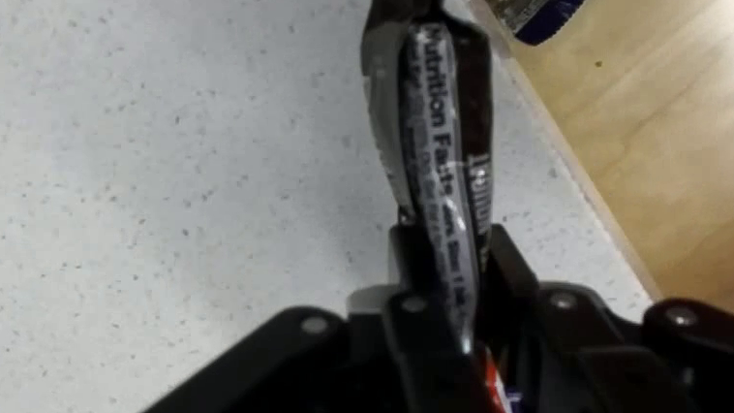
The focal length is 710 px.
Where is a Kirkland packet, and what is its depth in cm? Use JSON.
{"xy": [424, 50], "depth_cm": 13.5}
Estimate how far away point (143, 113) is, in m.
0.247
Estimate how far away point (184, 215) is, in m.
0.259
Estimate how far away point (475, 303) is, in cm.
14.3
